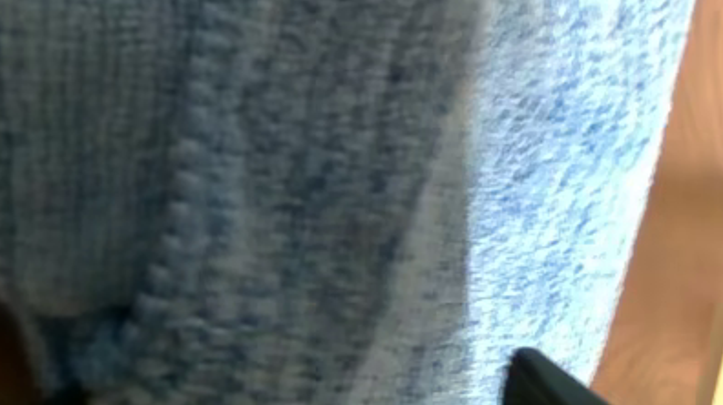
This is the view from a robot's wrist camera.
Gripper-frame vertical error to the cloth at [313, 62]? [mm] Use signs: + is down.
-50
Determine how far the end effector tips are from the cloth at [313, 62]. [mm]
50
